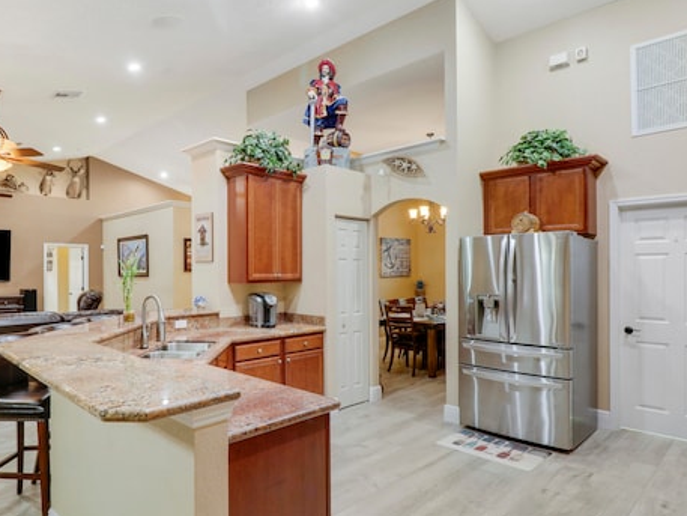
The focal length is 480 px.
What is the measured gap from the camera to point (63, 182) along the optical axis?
10.2m

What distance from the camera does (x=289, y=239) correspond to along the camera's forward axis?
495 cm

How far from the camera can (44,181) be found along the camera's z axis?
9.89 metres

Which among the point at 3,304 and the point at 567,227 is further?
the point at 3,304

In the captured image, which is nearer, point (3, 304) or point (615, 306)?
point (615, 306)

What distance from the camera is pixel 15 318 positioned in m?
5.06

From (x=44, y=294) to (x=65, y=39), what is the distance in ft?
24.6

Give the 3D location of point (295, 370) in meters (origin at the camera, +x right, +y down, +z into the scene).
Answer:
(-0.47, 1.08, 4.51)

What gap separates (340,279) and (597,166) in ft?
8.56

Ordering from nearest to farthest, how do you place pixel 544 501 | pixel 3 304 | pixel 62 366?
pixel 62 366 < pixel 544 501 < pixel 3 304

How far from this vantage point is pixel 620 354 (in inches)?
188

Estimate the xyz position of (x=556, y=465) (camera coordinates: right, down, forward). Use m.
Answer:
(1.61, 1.59, 3.80)

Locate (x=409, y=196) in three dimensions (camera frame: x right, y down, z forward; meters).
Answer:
(0.68, -0.65, 5.16)

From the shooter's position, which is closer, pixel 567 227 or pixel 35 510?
pixel 35 510

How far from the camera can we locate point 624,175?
15.4 ft

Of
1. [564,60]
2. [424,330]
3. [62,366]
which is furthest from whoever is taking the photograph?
[424,330]

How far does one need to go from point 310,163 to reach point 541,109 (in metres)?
2.43

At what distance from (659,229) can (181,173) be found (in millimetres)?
8765

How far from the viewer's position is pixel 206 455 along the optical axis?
54.3 inches

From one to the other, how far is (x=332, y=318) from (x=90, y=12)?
11.4 feet

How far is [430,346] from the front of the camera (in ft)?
22.0

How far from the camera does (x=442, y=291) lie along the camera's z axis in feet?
34.2

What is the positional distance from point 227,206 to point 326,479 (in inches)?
127
